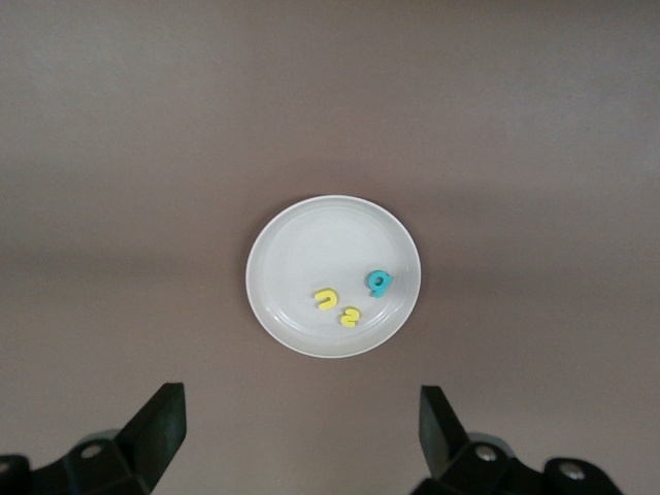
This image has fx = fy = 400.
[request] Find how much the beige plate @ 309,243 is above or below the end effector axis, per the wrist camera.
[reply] Up by 3.1cm.
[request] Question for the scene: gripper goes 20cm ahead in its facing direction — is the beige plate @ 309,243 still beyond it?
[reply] Yep.
